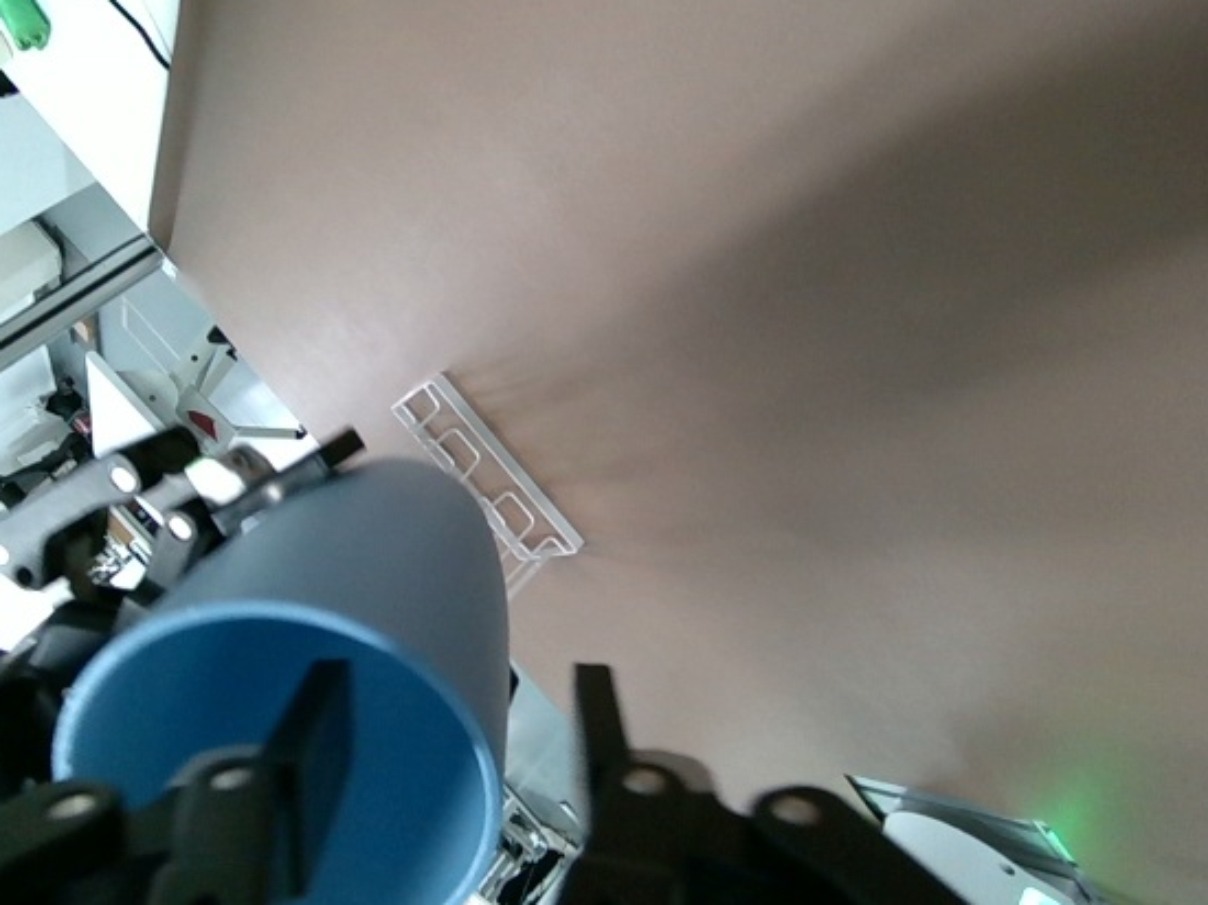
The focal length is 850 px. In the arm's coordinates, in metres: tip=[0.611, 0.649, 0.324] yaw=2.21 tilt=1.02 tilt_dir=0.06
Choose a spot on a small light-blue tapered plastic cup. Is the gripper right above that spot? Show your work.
Small light-blue tapered plastic cup: at (370, 572)
Going straight down, the gripper lands at: (499, 669)
Error right in the image ~ -0.026 m
Error up in the image ~ 0.020 m
Image right, in the arm's axes = (cos(yaw), sin(yaw)) = (cos(2.21), sin(2.21)) = (-0.597, 0.803)
Image up, in the arm's axes = (-sin(yaw), cos(yaw)) = (-0.803, -0.597)
Move = error right * image right + error up * image up = -0.026 * (-0.597, 0.803) + 0.020 * (-0.803, -0.597) = (-0.001, -0.033) m
New position = tip + move = (0.611, 0.649) + (-0.001, -0.033) = (0.610, 0.616) m
Distance to move = sqrt((-0.001)**2 + (-0.033)**2) = 0.033 m
Lined up (within 0.02 m)? 0.033 >= 0.02, so no
